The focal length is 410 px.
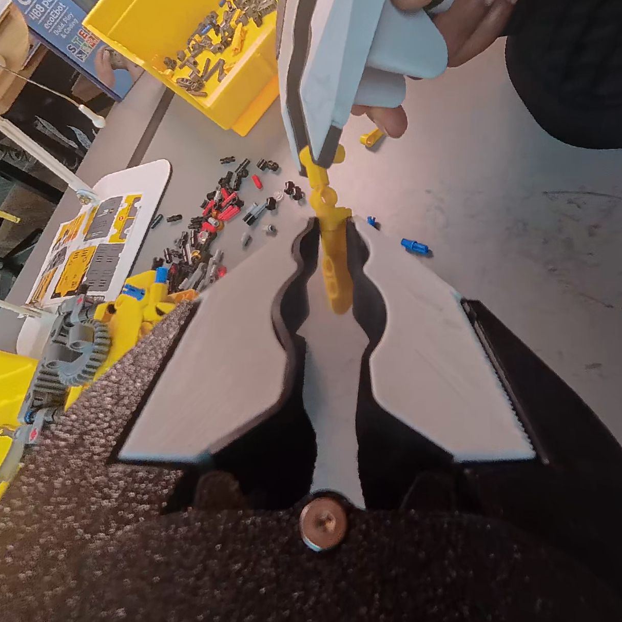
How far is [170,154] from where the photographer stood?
447 mm

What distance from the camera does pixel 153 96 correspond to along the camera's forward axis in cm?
53.6

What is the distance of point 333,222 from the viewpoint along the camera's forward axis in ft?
0.461

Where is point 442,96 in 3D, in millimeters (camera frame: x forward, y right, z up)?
(252, 87, 143)

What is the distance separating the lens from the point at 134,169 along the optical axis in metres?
0.473

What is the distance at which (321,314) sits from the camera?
254 mm

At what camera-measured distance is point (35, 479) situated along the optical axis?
6.6 centimetres

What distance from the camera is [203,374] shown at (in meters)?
0.080

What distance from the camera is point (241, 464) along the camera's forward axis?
0.071 metres

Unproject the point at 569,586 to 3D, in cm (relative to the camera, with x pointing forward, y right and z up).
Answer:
(4.9, 2.9, -3.0)

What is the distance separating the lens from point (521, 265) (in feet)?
0.629

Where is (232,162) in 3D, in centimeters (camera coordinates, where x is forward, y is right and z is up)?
(36.8, -7.1, 14.0)

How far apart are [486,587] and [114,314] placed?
0.188 metres
